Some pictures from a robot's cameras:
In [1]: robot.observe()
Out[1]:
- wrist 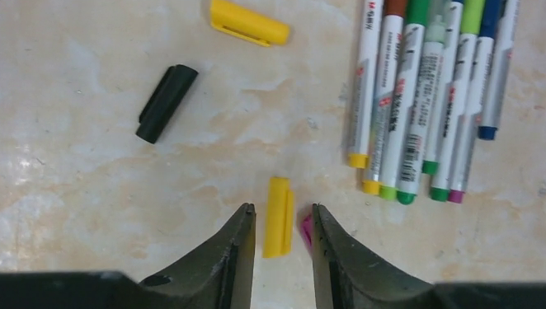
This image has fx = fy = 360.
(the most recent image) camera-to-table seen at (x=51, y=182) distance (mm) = 174
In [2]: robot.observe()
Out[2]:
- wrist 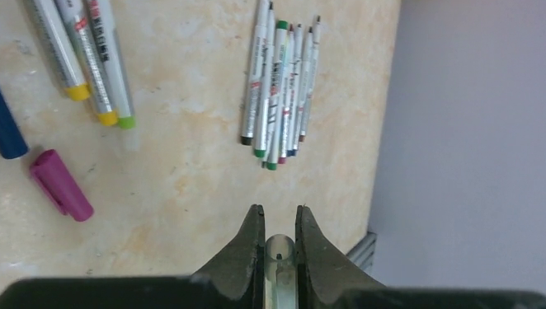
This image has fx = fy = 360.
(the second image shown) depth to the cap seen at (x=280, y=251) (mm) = 117
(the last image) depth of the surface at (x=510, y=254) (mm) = 646
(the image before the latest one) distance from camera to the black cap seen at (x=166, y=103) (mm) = 174
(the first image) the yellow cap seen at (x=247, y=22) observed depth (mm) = 181
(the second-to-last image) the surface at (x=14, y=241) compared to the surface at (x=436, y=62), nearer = surface at (x=14, y=241)
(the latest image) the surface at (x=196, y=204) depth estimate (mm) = 280
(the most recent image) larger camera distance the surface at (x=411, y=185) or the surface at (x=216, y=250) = surface at (x=411, y=185)
